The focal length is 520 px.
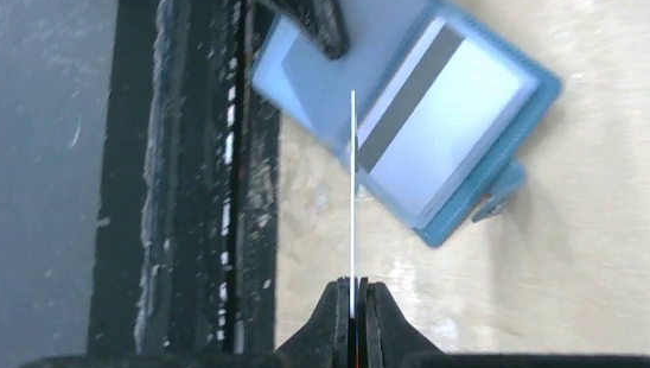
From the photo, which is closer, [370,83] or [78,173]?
[370,83]

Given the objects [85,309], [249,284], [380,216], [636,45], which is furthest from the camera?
[85,309]

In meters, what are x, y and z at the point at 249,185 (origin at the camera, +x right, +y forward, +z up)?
(-0.047, 0.330, -0.001)

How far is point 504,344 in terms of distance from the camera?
243 mm

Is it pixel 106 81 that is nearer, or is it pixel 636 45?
pixel 636 45

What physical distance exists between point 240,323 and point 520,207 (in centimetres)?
18.1

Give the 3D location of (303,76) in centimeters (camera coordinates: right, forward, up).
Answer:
(-1.1, 27.1, 5.6)

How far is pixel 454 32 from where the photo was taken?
0.24 metres

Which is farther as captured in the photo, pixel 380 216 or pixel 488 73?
pixel 380 216

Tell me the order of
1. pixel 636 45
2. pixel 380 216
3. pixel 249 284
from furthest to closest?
1. pixel 249 284
2. pixel 380 216
3. pixel 636 45

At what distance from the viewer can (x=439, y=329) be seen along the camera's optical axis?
26.0 centimetres

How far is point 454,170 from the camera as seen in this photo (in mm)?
249

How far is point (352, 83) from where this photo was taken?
26.2 cm

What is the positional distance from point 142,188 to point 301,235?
127 millimetres

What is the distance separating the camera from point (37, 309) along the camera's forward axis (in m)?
0.40

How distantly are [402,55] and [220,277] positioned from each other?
6.99 inches

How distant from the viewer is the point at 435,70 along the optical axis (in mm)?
244

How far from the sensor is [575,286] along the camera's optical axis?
0.23 metres

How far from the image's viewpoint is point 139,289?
353mm

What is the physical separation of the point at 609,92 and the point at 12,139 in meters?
0.44

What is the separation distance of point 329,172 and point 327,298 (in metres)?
0.18

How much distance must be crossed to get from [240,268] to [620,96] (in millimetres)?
234

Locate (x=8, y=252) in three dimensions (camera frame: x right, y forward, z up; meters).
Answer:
(-0.248, 0.423, -0.054)
